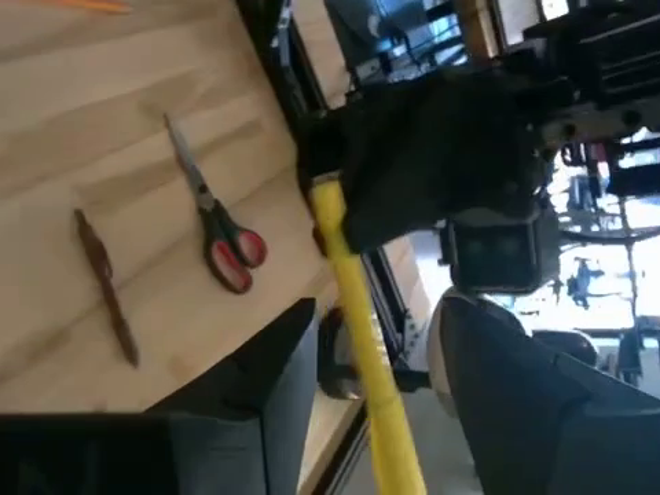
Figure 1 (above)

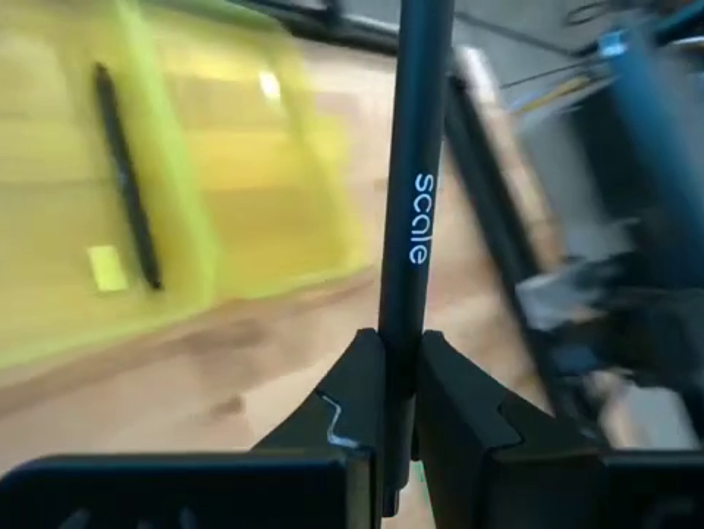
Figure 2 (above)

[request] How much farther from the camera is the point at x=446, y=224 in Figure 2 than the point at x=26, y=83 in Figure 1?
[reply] 5.6 in
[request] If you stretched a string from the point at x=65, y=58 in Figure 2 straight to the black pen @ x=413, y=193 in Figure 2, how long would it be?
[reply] 11.1 in
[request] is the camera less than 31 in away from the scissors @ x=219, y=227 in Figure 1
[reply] Yes
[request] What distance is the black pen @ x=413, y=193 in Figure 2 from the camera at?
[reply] 3.7 in
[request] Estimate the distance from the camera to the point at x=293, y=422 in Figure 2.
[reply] 2.6 in
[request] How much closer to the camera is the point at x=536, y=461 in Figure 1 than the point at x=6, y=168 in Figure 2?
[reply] 6.9 in
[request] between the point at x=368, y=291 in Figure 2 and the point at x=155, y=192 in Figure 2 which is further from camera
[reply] The point at x=368, y=291 in Figure 2
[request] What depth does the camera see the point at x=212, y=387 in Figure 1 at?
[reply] 2.5 in
